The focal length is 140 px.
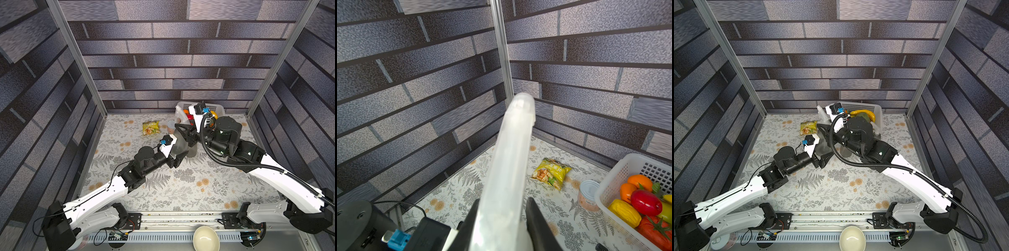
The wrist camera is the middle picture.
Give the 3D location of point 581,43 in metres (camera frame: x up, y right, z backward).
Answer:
(0.265, 0.265, -0.491)

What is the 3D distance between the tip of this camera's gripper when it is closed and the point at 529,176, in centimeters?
56.6

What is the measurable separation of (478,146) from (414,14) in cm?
61.0

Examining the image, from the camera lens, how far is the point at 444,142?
0.68 metres

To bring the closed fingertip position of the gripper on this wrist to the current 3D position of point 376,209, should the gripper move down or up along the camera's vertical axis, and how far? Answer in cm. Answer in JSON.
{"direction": "down", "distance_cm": 2.9}

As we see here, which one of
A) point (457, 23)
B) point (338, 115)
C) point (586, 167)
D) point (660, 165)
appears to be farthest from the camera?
point (586, 167)

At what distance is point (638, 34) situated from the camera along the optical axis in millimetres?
388

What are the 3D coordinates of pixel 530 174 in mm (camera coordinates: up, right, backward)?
(-207, 120, -630)

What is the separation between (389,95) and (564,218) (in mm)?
720

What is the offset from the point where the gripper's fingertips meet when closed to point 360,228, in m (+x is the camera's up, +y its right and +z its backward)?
(-0.033, -0.126, -0.026)

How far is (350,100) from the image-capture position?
428 mm

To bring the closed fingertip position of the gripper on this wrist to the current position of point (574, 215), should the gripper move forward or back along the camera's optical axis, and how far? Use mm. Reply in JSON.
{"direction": "forward", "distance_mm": 384}

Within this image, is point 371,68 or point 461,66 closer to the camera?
point 371,68

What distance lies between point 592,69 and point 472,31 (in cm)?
50.8

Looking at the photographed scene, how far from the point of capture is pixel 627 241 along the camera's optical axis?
15.87 inches

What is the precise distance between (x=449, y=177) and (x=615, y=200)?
27.82 inches

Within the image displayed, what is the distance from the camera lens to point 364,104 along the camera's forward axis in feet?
1.48

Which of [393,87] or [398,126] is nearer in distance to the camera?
[393,87]

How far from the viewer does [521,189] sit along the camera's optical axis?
6.6cm

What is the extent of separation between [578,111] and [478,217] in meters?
0.65

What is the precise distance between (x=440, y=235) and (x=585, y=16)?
2.004 ft

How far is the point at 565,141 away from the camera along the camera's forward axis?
0.73 meters

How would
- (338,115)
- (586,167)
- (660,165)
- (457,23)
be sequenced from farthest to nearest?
(586,167) → (457,23) → (660,165) → (338,115)

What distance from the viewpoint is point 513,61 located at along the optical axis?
0.74 m

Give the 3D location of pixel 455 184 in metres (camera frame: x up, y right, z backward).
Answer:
(-0.260, -0.234, -0.661)

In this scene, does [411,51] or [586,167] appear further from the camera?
[586,167]

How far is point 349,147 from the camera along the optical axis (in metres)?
0.46
